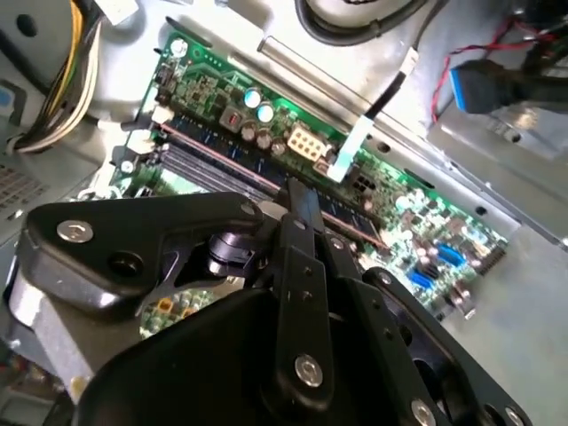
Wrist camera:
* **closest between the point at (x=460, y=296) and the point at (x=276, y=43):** The point at (x=276, y=43).
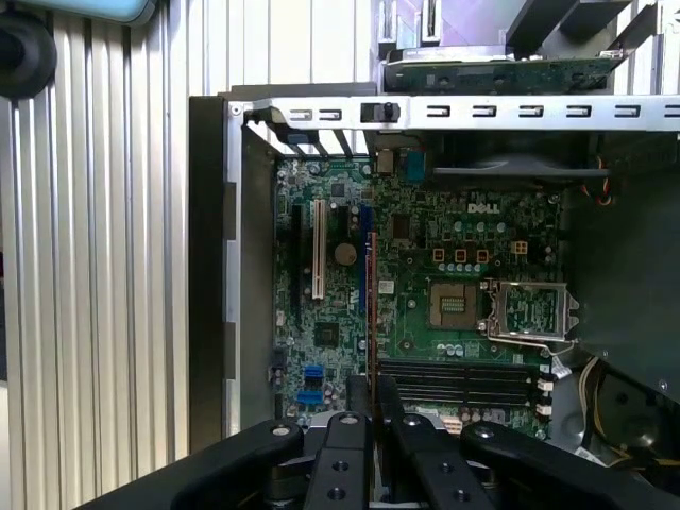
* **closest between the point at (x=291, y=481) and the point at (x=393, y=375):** The point at (x=291, y=481).
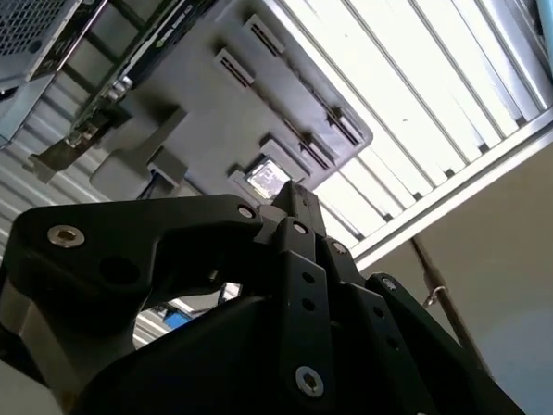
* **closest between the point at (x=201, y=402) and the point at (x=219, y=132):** The point at (x=201, y=402).
